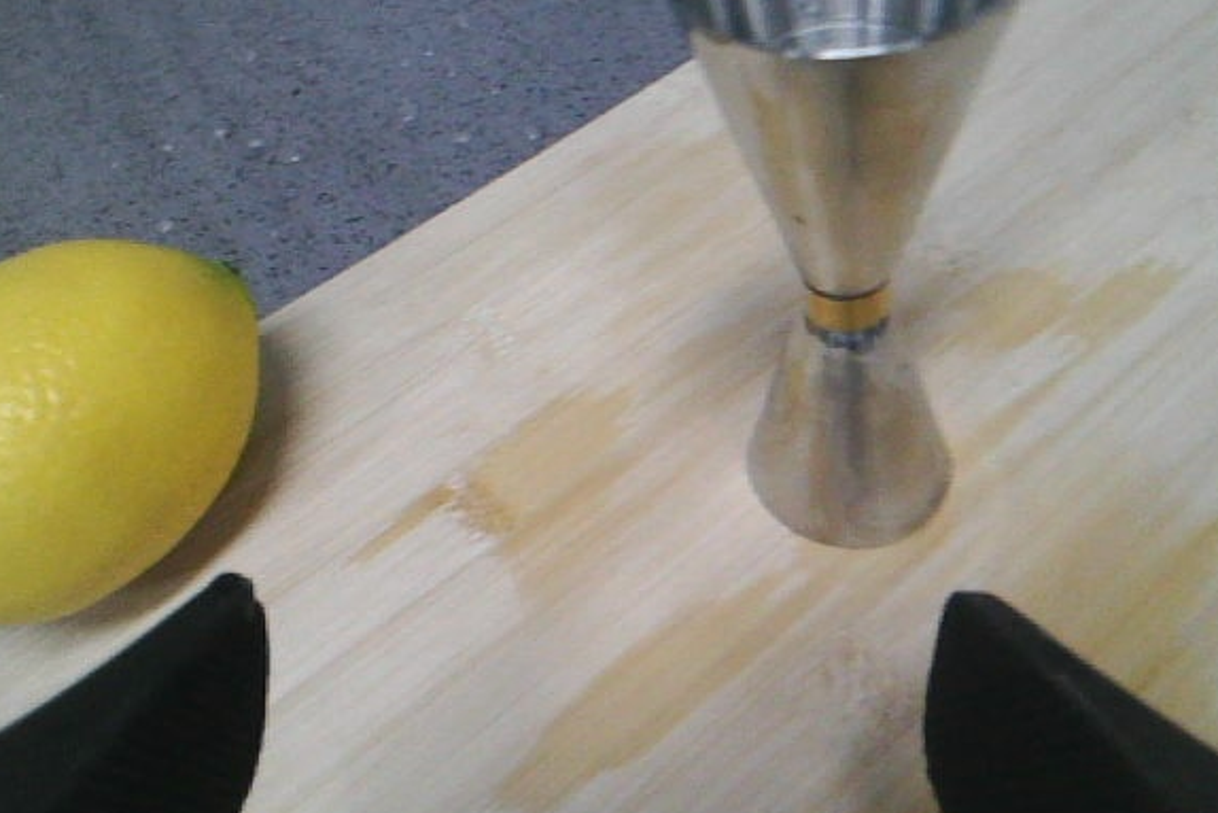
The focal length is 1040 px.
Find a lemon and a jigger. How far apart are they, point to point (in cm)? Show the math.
Lemon: pixel (92, 366), depth: about 19.0 cm
Jigger: pixel (843, 15), depth: about 15.0 cm
Gap in the image plane: about 13.6 cm
Depth gap = 19.0 - 15.0 = 4.0 cm
Straight-line distance = sqrt(gap in the image plane^2 + depth gap^2) = sqrt(13.6^2 + 4.0^2) = 14.2 cm
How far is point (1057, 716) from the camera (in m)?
0.091
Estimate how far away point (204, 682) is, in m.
0.097
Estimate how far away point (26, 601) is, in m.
0.180
